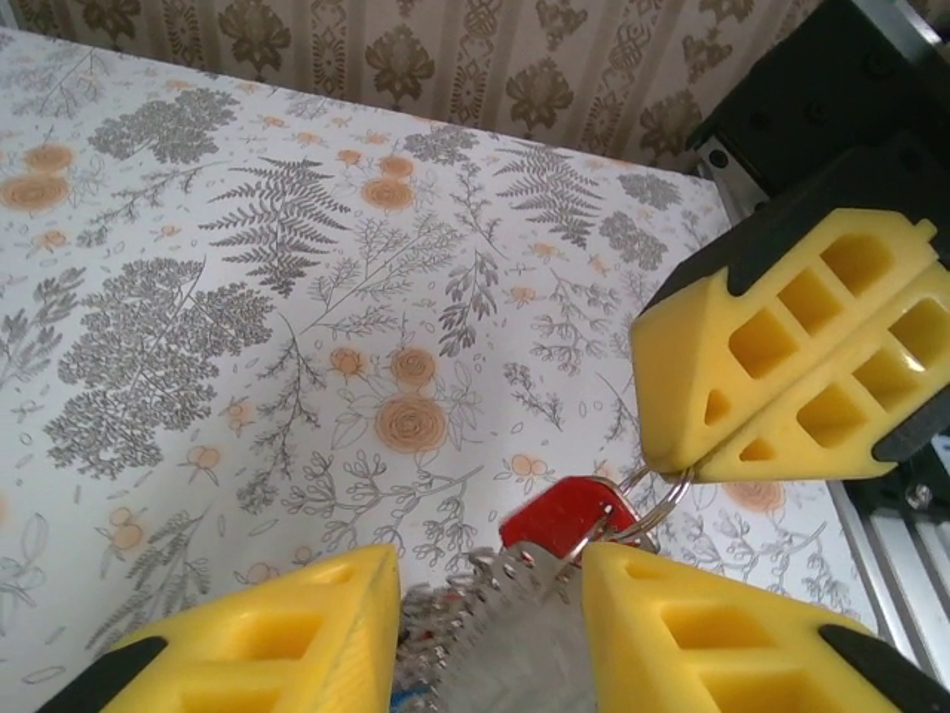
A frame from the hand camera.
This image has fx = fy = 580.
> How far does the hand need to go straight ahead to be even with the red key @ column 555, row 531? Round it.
0.04 meters
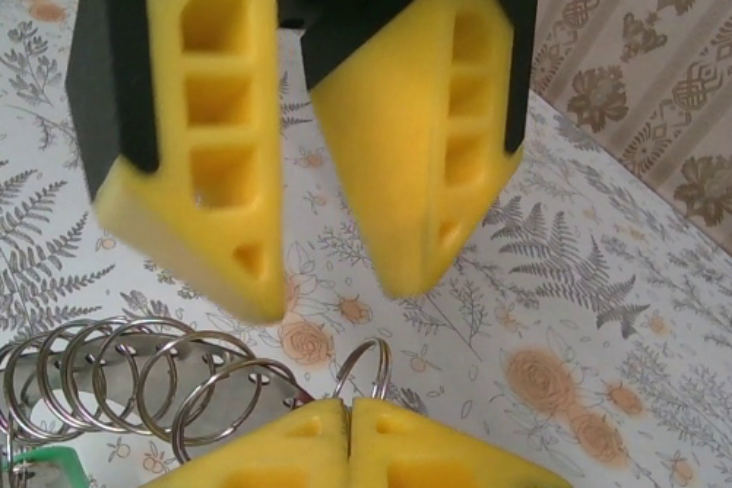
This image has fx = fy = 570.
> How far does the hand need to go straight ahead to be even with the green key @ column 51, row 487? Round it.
0.07 meters
